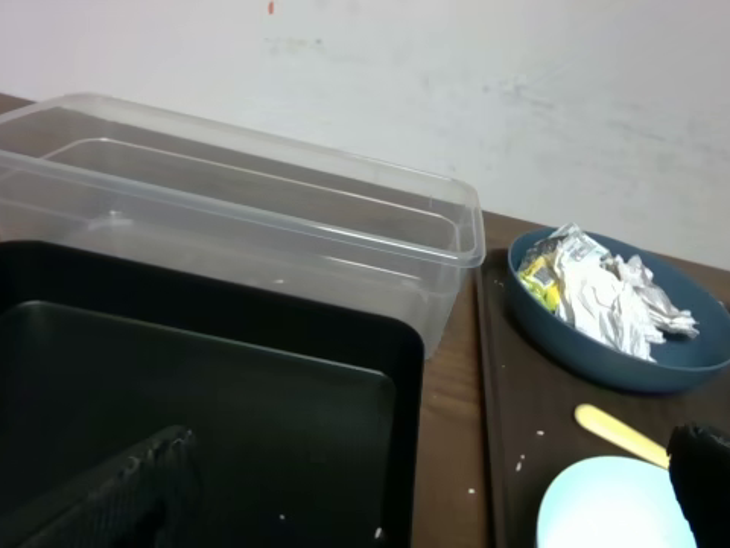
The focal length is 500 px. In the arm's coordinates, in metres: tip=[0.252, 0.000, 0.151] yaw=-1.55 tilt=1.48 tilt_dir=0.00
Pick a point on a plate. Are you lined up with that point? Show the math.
Plate: at (609, 507)
Where the gripper would land if lowered straight down: below the image
Gap right in the image ≈ 0.133 m
Gap up in the image ≈ 0.094 m
Image right, in the arm's axes = (cos(yaw), sin(yaw)) = (cos(-1.55), sin(-1.55)) = (0.021, -1.000)
Image up, in the arm's axes = (-sin(yaw), cos(yaw)) = (1.000, 0.021)
Move = gap right × image right + gap up × image up = 0.133 × (0.021, -1.000) + 0.094 × (1.000, 0.021) = (0.097, -0.131) m
Goal = tip + move = (0.252, 0.000) + (0.097, -0.131) = (0.349, -0.131) m
Length of the move = √(0.097² + (-0.131)²) = 0.163 m
Lined up (within 0.02 m)? 0.163 ≥ 0.02, so no
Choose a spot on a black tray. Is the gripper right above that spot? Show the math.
Black tray: at (105, 349)
Where the gripper would land if lowered straight down: below the image
Gap right in the image ≈ -0.162 m
Gap up in the image ≈ 0.165 m
Image right, in the arm's axes = (cos(yaw), sin(yaw)) = (cos(-1.55), sin(-1.55)) = (0.021, -1.000)
Image up, in the arm's axes = (-sin(yaw), cos(yaw)) = (1.000, 0.021)
Move = gap right × image right + gap up × image up = -0.162 × (0.021, -1.000) + 0.165 × (1.000, 0.021) = (0.162, 0.165) m
Goal = tip + move = (0.252, 0.000) + (0.162, 0.165) = (0.414, 0.165) m
Length of the move = √(0.162² + 0.165²) = 0.231 m
Lined up (within 0.02 m)? 0.231 ≥ 0.02, so no
